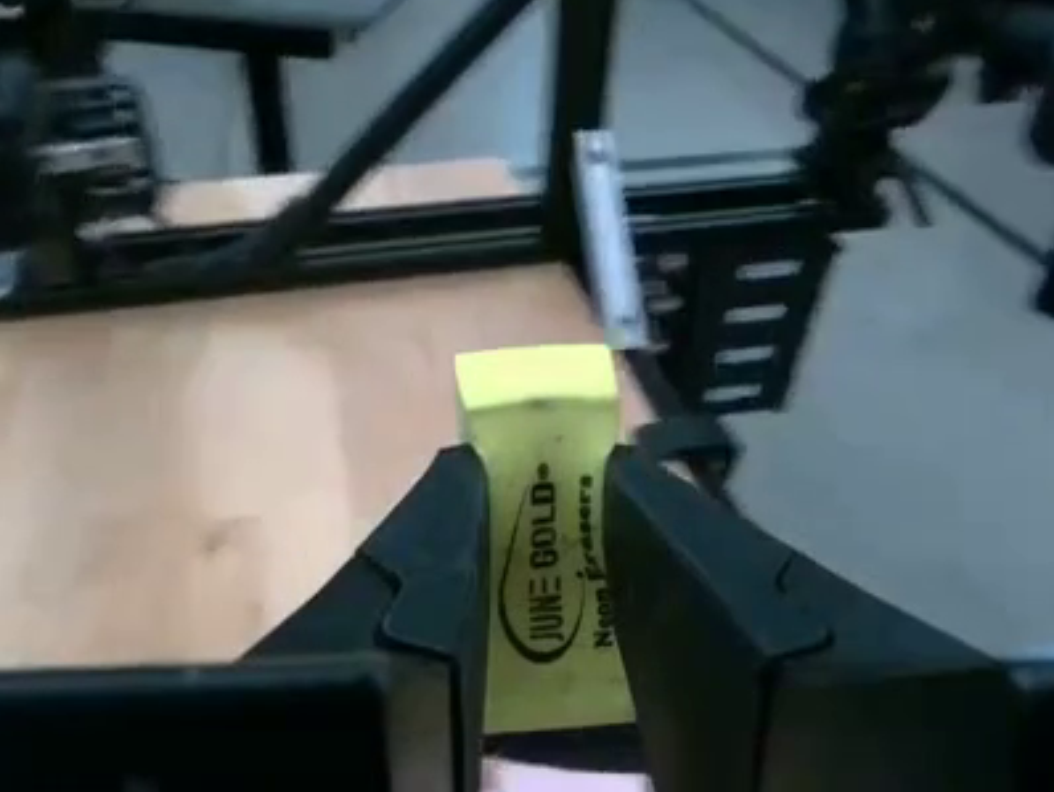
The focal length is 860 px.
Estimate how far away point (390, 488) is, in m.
0.466
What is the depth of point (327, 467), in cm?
47.7
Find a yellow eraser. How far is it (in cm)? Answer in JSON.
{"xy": [541, 523], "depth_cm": 10.3}
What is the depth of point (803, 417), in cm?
175.8
